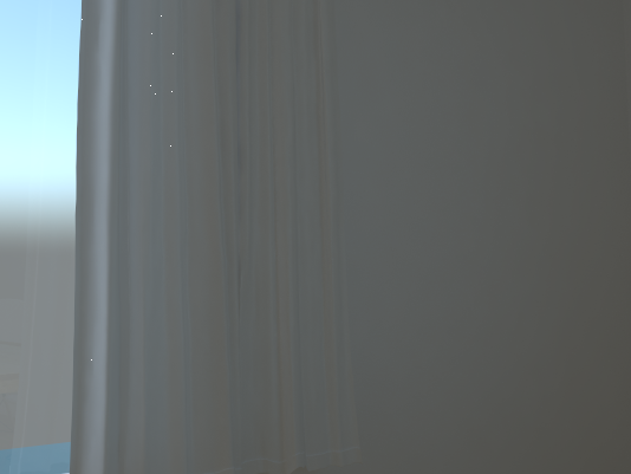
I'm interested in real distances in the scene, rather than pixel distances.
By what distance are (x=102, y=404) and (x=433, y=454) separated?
1118 millimetres

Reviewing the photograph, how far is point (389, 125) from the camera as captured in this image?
2943mm

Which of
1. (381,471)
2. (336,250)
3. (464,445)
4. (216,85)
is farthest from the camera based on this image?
(464,445)

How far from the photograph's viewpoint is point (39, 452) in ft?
7.73

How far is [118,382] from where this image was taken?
7.52ft

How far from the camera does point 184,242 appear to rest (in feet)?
7.82

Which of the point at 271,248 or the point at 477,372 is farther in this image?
the point at 477,372

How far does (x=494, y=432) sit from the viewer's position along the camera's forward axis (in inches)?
125

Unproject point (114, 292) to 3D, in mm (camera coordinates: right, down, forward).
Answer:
(-437, 120, 2273)

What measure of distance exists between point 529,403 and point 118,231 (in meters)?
1.56

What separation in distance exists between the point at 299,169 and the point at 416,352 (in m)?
0.68

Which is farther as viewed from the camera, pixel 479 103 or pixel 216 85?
pixel 479 103

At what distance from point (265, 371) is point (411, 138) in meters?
0.85

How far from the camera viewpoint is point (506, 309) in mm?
3236

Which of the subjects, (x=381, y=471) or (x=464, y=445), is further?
(x=464, y=445)

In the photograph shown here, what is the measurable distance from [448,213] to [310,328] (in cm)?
67

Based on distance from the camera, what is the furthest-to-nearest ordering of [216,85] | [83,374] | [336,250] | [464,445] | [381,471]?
1. [464,445]
2. [381,471]
3. [336,250]
4. [216,85]
5. [83,374]

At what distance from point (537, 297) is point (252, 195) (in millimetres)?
1186

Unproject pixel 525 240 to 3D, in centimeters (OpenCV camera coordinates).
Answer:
(65, 1, 330)

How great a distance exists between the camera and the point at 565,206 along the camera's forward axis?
3.44 m

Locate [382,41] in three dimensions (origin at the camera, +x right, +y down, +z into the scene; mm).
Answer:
(189, -551, 2933)

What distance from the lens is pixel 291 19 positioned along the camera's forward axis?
2.63 meters

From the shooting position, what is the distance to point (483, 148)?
10.5ft
